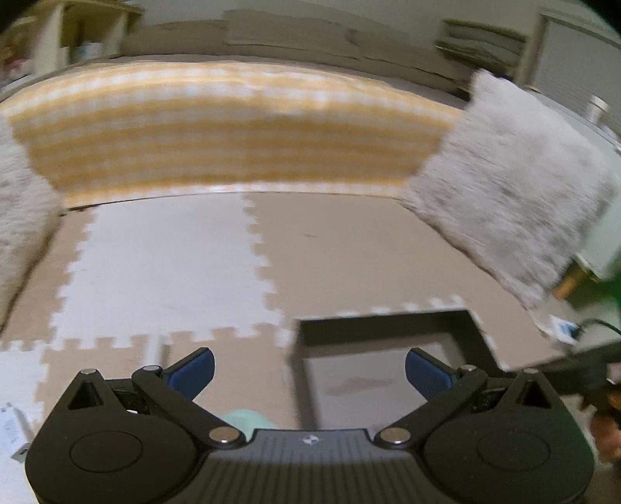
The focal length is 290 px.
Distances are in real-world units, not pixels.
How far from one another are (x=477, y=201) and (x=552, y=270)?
204mm

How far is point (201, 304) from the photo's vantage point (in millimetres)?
319

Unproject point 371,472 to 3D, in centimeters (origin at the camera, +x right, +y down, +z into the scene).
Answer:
(1.3, 3.8, 4.8)

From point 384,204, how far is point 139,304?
1.570ft

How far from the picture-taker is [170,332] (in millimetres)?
286

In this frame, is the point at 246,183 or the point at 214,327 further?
the point at 246,183

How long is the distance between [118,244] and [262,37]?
1.352 m

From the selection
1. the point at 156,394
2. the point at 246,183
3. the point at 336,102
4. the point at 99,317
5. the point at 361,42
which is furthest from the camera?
the point at 361,42

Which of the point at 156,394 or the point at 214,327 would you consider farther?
the point at 214,327

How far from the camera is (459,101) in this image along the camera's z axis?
1417 mm

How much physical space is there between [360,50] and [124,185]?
1.525 m

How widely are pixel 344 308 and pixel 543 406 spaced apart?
11.52 inches

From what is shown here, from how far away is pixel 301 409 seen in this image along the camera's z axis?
0.239 m

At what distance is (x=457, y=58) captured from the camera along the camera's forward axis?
1.393 meters

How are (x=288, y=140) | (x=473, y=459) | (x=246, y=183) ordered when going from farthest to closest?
(x=246, y=183), (x=288, y=140), (x=473, y=459)

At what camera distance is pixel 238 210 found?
1.507 ft

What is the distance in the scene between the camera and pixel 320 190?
54.2cm

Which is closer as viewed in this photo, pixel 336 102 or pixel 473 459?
pixel 473 459

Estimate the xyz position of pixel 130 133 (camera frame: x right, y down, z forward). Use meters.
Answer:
(-0.273, -0.228, 0.338)

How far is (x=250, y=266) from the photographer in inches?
14.78

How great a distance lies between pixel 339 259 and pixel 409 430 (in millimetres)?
361

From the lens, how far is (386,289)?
1.280 feet

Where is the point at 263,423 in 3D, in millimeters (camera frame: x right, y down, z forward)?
(-40, 122, 227)
